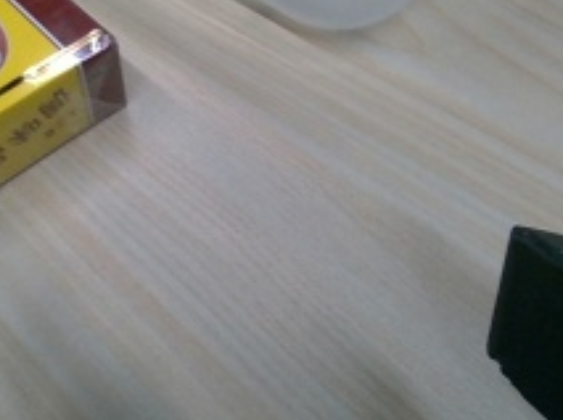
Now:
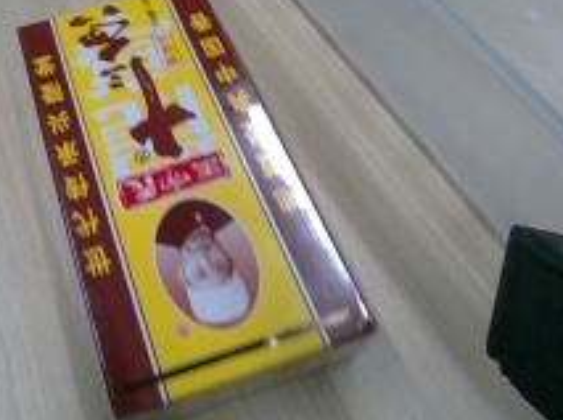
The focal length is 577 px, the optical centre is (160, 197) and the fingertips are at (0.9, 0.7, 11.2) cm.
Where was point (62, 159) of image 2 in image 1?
out of view
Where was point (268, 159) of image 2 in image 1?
out of view
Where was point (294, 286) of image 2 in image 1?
[38, 33]
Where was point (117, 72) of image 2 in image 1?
out of view
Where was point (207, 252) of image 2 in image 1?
out of view
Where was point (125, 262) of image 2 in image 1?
out of view
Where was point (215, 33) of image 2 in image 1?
out of view
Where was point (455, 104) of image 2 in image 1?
out of view
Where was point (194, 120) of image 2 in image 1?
out of view
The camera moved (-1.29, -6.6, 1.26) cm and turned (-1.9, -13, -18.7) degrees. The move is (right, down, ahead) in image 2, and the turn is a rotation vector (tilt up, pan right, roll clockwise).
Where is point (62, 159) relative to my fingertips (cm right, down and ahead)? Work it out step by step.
Match in image 1: out of view, so can't triangulate
Estimated depth ≈ 14.8 cm
Right of the camera = (x − centre x) × depth ÷ focal length = (62 − 160) × 14.8 ÷ 577 = -2.5 cm
Down from the camera = (y − centre y) × depth ÷ focal length = (159 − 197) × 14.8 ÷ 577 = -1.0 cm
Offset = (right, down, depth) − fingertips = (-2.5, -1.0, 14.8) − (0.9, 0.7, 11.2) = (-3.4, -1.7, 3.6) cm
Between the fingers? no
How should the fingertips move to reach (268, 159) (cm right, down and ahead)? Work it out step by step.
Match in image 1: out of view, so can't triangulate
Estimated depth ≈ 14.3 cm
Right of the camera = (x − centre x) × depth ÷ focal length = (268 − 160) × 14.3 ÷ 577 = 2.7 cm
Down from the camera = (y − centre y) × depth ÷ focal length = (159 − 197) × 14.3 ÷ 577 = -0.9 cm
Offset = (right, down, depth) − fingertips = (2.7, -0.9, 14.3) − (0.9, 0.7, 11.2) = (1.8, -1.6, 3.1) cm
Between the fingers? no
